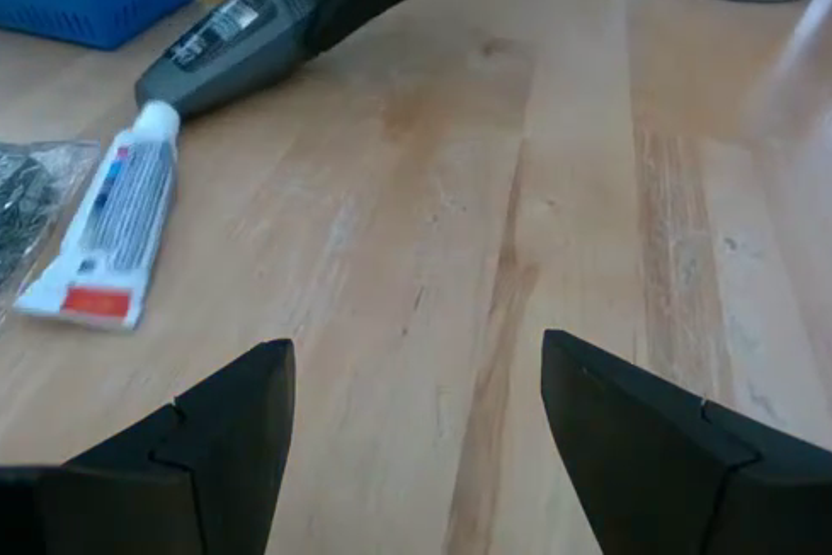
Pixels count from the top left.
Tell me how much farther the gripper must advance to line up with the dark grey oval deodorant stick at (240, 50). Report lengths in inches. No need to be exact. 7 inches.
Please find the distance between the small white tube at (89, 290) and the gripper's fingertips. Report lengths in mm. 125 millimeters.
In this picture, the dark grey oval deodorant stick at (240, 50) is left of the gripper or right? Left.
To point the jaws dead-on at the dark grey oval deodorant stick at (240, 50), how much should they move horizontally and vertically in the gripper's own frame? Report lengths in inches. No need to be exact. Left by 3 inches, then up by 2 inches.
